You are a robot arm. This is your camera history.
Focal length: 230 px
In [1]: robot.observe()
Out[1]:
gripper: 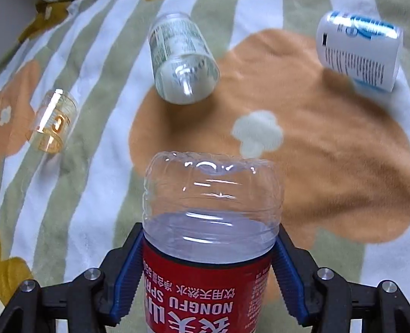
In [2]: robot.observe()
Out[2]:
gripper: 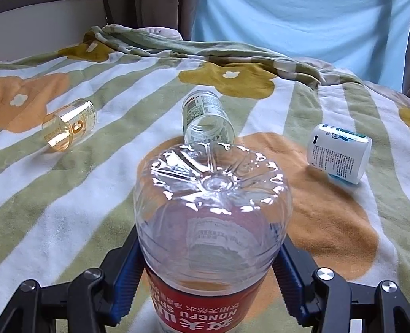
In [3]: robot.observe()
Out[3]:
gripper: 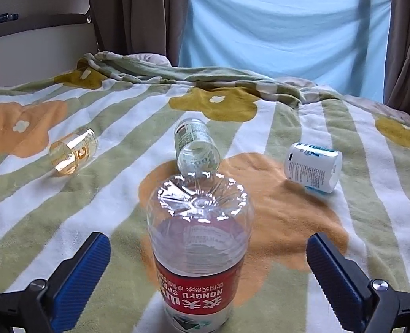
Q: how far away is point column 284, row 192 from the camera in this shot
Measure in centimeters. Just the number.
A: 31.5
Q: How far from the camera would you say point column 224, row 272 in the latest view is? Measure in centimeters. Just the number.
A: 12.7
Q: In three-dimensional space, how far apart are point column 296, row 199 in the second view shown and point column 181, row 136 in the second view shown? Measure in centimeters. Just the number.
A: 19.0
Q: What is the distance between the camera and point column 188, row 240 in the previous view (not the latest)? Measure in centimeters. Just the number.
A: 7.0
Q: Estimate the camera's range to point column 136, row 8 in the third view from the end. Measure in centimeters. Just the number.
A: 37.2
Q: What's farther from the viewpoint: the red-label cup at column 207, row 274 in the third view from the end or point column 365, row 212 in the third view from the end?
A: point column 365, row 212 in the third view from the end
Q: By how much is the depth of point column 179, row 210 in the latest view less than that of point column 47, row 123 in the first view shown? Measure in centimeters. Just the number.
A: 16.0
